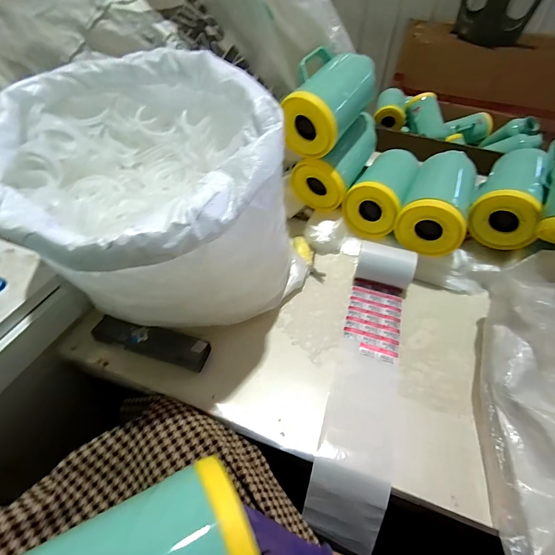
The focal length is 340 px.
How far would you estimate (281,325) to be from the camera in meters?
0.640

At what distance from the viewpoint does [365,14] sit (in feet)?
6.958

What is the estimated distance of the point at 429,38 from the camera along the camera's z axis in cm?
176.5

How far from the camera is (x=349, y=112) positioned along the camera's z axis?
0.699 m

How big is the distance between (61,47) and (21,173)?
349 mm

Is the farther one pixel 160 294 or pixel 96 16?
pixel 96 16

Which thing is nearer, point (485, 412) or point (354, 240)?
point (485, 412)

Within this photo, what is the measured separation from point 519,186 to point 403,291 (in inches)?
12.78

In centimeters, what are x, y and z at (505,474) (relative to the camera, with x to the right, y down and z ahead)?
(31.5, 27.2, 45.8)

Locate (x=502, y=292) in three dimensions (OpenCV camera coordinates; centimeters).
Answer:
(39.7, 2.7, 58.4)

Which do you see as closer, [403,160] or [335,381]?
[335,381]

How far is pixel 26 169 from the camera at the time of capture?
1.519 feet

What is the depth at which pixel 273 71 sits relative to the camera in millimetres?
720

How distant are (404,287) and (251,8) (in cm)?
61.3

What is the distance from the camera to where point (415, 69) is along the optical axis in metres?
1.764

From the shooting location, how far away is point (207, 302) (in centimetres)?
48.6

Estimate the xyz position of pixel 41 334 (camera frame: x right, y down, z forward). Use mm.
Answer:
(-367, 89, 541)

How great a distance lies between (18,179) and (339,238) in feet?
1.964

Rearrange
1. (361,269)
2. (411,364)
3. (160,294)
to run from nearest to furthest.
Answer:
(160,294) → (411,364) → (361,269)

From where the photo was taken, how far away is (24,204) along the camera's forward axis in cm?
36.8

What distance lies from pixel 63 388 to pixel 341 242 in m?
0.620

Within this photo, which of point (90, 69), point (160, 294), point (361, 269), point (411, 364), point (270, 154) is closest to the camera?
point (270, 154)

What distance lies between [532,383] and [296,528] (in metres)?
0.411
